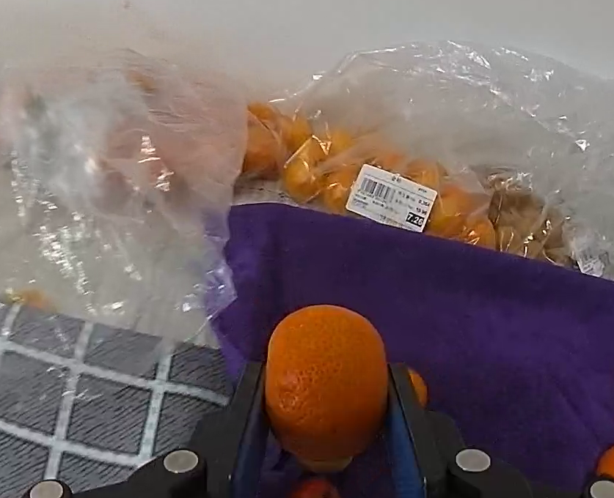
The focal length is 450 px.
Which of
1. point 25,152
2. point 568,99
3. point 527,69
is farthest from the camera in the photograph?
point 568,99

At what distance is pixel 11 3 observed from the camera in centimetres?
31.1

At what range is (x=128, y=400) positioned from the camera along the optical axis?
0.19 metres

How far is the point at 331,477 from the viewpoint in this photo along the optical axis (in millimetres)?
180

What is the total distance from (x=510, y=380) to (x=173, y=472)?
0.23 metres

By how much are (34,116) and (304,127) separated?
0.19 m

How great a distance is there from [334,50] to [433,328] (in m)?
0.23

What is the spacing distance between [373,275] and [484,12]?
0.24 meters

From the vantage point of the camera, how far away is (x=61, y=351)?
0.19 meters

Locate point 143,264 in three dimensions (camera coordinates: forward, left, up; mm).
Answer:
(223, 85, -8)

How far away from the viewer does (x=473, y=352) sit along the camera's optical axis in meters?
0.25

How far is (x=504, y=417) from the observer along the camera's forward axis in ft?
0.73

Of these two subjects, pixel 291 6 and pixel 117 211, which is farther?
pixel 291 6

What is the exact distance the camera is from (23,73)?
0.764 feet

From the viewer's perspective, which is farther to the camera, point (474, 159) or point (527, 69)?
point (474, 159)

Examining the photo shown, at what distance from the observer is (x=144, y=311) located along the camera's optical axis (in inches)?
8.45

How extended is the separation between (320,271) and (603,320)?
0.23 metres

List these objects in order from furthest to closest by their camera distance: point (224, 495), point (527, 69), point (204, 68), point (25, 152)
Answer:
1. point (204, 68)
2. point (527, 69)
3. point (25, 152)
4. point (224, 495)

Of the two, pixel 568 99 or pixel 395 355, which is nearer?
pixel 395 355

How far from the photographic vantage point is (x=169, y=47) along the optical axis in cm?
34.7

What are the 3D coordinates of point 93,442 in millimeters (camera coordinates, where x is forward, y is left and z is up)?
(170, 95, -85)

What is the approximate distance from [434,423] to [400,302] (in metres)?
0.18

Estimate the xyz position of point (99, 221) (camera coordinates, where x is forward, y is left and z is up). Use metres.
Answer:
(0.223, 0.112, 0.015)
